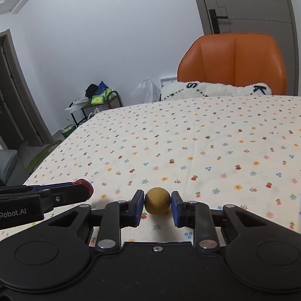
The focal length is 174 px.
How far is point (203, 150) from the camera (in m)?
0.235
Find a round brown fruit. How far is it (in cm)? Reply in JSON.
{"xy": [158, 200], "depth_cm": 12.9}
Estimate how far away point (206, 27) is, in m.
1.148
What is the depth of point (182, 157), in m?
0.235
